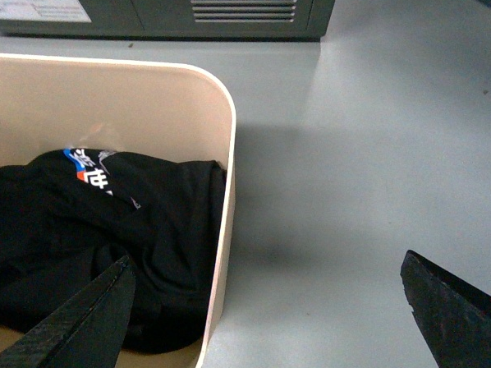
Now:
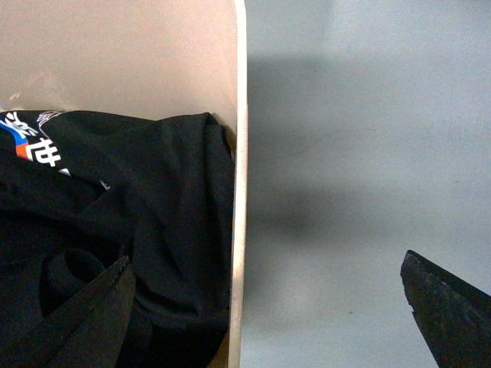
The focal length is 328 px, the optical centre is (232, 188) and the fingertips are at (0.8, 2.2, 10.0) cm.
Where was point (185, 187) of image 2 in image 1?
[194, 207]
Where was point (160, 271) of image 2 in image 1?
[173, 263]
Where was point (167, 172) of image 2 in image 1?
[183, 197]
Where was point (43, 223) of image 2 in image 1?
[92, 226]
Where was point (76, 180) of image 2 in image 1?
[117, 199]
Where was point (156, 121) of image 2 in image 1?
[178, 163]
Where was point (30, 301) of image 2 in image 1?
[84, 276]
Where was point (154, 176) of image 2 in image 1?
[174, 199]
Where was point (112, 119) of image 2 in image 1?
[149, 159]
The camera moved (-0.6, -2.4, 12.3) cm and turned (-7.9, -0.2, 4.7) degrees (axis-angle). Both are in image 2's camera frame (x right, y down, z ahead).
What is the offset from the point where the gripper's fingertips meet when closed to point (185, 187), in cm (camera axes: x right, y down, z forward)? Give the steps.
Same point in image 1: (194, 207)
Lens distortion: small
Without the rotation = (194, 207) rotated by (7.9, 0.2, -4.7) degrees = (195, 165)
Disparity in y = 165 - 187 = -22 px
Pixels from centre = 165 - 188 = -23 px
Depth = (focal length × move down - pixels from centre × move ahead) / disparity = (328 × (-2.4) - (-23) × 12.3) / (-22) = (-787.2 - (-282.9)) / (-22) = -504.3 / (-22) = 22.9 cm
Right of the camera = (x - centre x) × depth / focal length = (185 - 232) × 22.9 / 328 = -3.3 cm
Down from the camera = (y - centre y) × depth / focal length = (187 - 188) × 22.9 / 328 = -0.1 cm
Offset = (right, down, depth) - fingertips = (-3.3, -0.1, 22.9) - (0.8, 2.2, 10.0) = (-4.1, -2.3, 12.9) cm
Would the fingertips close on that exact spot? no
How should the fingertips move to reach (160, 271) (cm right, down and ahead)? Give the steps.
Same point in image 1: (173, 263)
Lens distortion: small
Without the rotation = (173, 263) rotated by (7.9, 0.2, -4.7) degrees = (180, 221)
Disparity in y = 221 - 271 = -50 px
Pixels from centre = 221 - 188 = 33 px
Depth = (focal length × move down - pixels from centre × move ahead) / disparity = (328 × (-2.4) - 33 × 12.3) / (-50) = (-787.2 - 405.9) / (-50) = -1193.1 / (-50) = 23.9 cm
Right of the camera = (x - centre x) × depth / focal length = (160 - 232) × 23.9 / 328 = -5.2 cm
Down from the camera = (y - centre y) × depth / focal length = (271 - 188) × 23.9 / 328 = 6.0 cm
Offset = (right, down, depth) - fingertips = (-5.2, 6.0, 23.9) - (0.8, 2.2, 10.0) = (-6.0, 3.8, 13.9) cm
Would the fingertips close on that exact spot? no
